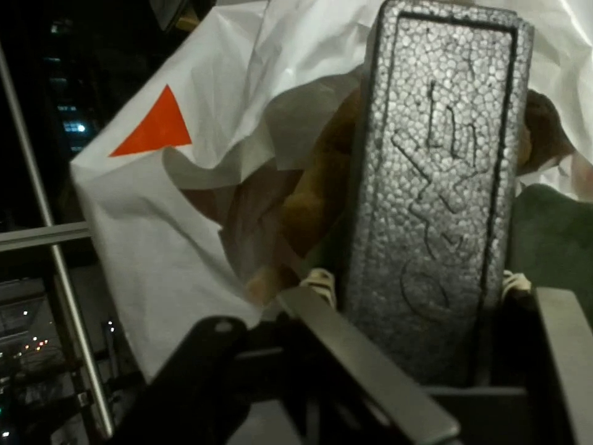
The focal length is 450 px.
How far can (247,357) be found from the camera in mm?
108

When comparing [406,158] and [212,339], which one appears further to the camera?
[406,158]

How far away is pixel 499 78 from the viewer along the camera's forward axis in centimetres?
13.0

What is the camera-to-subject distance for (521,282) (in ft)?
0.47

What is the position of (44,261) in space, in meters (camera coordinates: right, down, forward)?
(-0.840, 0.132, 1.567)

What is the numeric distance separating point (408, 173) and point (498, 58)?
0.141 feet

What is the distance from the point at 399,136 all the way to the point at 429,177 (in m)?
0.01

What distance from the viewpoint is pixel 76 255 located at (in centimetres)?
164.8

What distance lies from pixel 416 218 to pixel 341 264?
0.03 metres

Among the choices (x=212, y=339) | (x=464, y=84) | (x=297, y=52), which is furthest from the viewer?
(x=297, y=52)

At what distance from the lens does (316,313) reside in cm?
11.7

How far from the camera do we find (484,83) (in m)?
0.13

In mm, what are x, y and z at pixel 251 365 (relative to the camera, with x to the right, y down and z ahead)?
(-11, 35, 110)

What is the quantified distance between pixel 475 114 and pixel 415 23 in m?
0.03

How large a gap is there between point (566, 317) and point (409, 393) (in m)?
0.06

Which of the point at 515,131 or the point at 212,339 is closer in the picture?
the point at 212,339

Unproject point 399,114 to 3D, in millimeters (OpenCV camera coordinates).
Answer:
(30, -31, 130)

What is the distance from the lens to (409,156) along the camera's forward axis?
0.13 metres

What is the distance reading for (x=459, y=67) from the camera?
0.13m

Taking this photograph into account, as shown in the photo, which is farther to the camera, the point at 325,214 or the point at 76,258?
the point at 76,258

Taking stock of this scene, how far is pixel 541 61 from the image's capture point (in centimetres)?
19.5

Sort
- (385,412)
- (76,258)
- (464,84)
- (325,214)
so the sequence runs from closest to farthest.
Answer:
(385,412) < (464,84) < (325,214) < (76,258)
